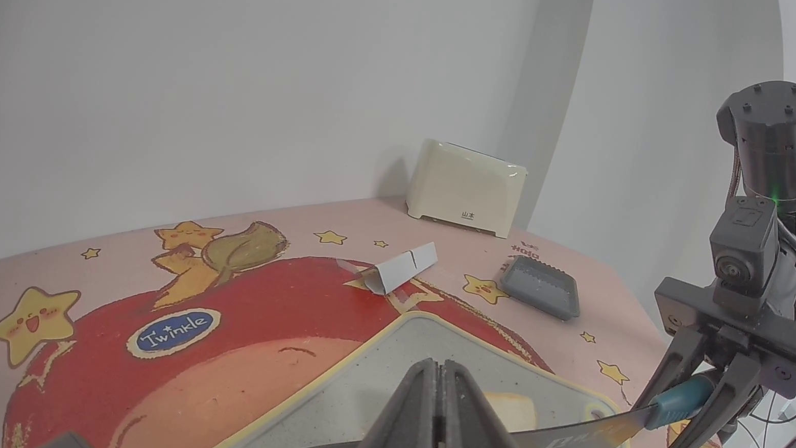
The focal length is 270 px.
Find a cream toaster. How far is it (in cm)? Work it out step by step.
Position in the image: (462, 187)
Endpoints: (414, 174), (516, 205)
Size in pixels = √((516 − 414)² + (205 − 174)²) = 107 px
Physical size ≈ 22.5 cm
Depth = focal length × physical size / size in pixels = 270 × 22.5 / 107 = 56.8 cm
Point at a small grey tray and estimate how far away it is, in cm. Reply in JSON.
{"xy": [530, 282], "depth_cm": 35.9}
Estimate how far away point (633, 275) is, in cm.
121.6
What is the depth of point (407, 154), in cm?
64.5
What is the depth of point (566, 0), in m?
1.130
